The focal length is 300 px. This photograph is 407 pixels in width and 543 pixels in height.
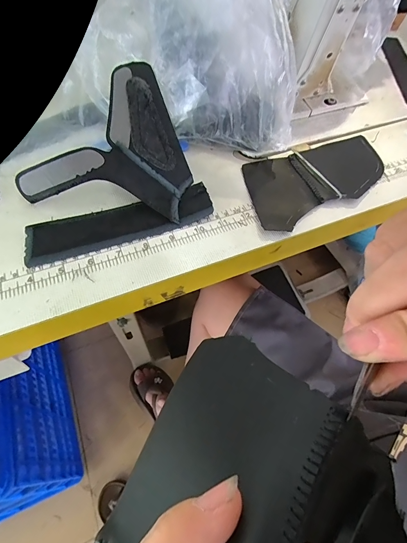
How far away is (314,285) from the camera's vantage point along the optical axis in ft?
3.48

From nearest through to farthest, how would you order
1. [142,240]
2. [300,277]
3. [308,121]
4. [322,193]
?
[142,240] < [322,193] < [308,121] < [300,277]

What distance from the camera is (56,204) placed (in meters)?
0.30

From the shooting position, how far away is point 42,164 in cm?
27.7

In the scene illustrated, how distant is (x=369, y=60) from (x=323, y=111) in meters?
0.07

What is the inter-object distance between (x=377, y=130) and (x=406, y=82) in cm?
12.3

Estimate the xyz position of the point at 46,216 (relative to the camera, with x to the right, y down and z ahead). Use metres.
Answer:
(-0.151, -0.053, 0.290)

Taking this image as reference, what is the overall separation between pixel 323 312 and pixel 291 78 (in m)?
0.93

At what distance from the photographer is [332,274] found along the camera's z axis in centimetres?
105.5

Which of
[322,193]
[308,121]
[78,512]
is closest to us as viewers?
[322,193]

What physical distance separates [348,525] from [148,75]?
36.7 centimetres

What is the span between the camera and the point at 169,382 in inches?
30.27

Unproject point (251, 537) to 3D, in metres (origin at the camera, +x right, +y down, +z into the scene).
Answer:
(0.015, 0.083, 0.093)

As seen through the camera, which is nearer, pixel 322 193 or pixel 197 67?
pixel 197 67

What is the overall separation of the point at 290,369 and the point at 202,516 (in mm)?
358

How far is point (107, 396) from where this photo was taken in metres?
0.89

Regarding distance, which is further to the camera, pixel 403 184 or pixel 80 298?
pixel 403 184

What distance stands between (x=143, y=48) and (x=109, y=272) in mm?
232

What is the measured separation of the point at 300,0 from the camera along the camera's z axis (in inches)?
11.96

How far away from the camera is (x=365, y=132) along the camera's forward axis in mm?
385

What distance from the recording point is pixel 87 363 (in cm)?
93.5

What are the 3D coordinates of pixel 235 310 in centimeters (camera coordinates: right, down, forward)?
(5.2, 6.3, 48.5)

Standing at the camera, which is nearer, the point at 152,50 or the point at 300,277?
the point at 152,50
